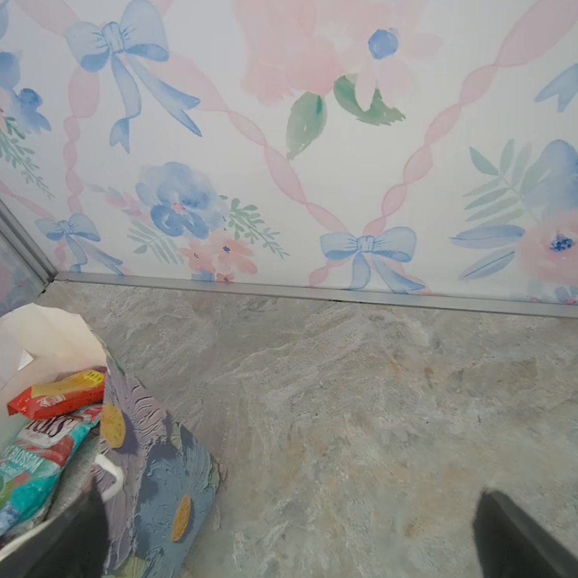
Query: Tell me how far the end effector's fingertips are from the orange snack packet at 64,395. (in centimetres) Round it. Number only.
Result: 31
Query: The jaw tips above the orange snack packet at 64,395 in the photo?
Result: no
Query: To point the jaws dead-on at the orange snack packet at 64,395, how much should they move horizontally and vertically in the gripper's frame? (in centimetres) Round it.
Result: left 19; down 14
